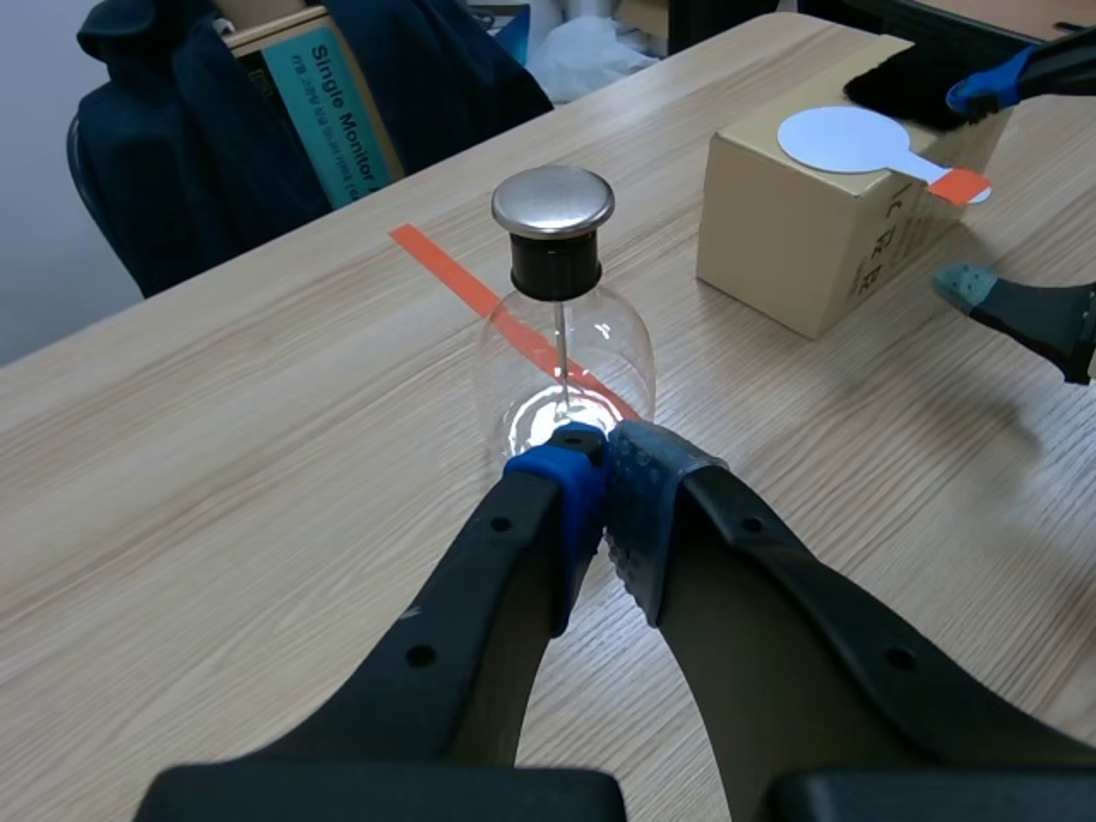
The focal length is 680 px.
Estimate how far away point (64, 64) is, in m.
0.954
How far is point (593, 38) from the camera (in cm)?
212.8
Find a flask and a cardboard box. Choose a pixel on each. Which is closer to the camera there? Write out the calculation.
Flask: at (565, 355), depth ~ 30.7 cm
Cardboard box: at (298, 60), depth ~ 55.3 cm
Comparison: 30.7 < 55.3
Answer: flask
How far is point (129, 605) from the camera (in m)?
0.341
